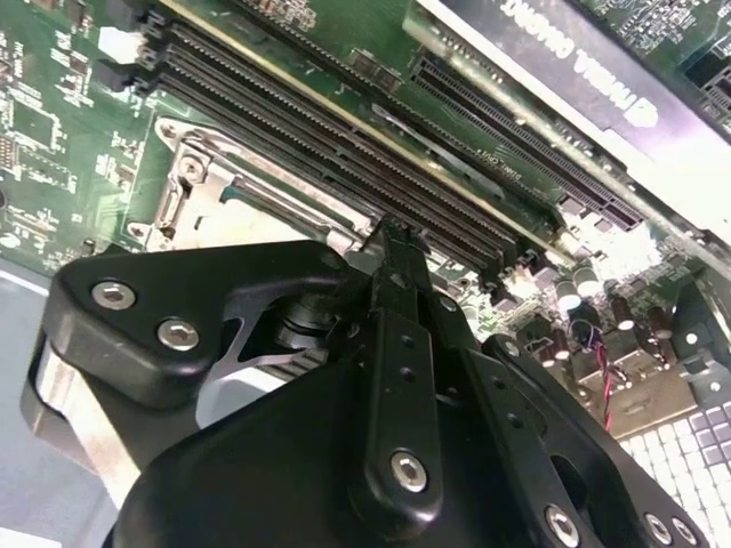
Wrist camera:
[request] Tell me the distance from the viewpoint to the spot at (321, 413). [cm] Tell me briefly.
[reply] Maybe 7.3 cm.
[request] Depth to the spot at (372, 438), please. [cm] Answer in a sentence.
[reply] It's about 6.4 cm away.
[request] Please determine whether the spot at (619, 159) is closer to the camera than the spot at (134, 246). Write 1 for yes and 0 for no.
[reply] 1
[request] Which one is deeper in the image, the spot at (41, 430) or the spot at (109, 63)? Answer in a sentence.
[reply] It's the spot at (109, 63).
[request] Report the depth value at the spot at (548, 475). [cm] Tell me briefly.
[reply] Approximately 7.2 cm.
